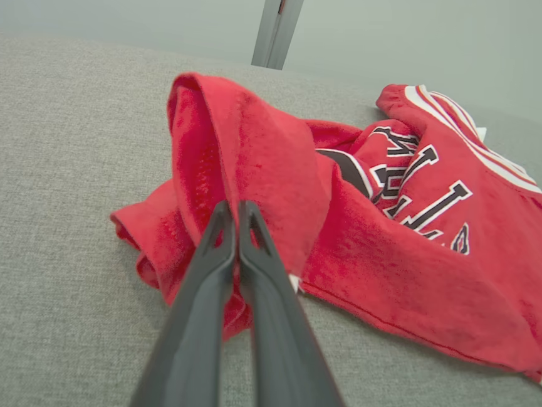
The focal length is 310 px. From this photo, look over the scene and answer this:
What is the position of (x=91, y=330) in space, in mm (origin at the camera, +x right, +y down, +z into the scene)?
(-82, 59, 131)

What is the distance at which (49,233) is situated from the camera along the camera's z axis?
15.0 centimetres

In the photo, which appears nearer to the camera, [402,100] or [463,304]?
[463,304]

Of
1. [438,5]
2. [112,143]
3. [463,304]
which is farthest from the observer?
[438,5]

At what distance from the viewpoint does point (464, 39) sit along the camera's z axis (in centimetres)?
75.1

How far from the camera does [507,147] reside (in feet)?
1.34

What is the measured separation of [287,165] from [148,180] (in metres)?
0.11

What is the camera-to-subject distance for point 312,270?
0.573ft

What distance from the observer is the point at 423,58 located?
0.77 metres

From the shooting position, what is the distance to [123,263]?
15.3 cm

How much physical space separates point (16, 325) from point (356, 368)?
0.537ft

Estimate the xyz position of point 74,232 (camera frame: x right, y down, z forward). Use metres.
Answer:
(-0.109, 0.016, 0.155)

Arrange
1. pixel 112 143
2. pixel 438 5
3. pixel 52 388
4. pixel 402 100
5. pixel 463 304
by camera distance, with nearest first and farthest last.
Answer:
pixel 52 388 → pixel 463 304 → pixel 112 143 → pixel 402 100 → pixel 438 5

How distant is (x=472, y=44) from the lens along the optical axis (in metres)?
0.76

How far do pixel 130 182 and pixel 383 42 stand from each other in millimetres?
727

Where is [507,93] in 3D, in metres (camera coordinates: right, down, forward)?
(0.625, -0.293, 0.882)

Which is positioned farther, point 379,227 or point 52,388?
point 379,227

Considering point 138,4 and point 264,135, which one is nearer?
point 264,135

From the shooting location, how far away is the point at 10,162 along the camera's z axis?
6.71 inches

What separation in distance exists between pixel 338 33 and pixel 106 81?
0.58 meters

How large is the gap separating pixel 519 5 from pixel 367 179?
0.83 m

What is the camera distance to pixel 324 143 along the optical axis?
21.5 centimetres

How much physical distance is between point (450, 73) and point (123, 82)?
0.82 metres
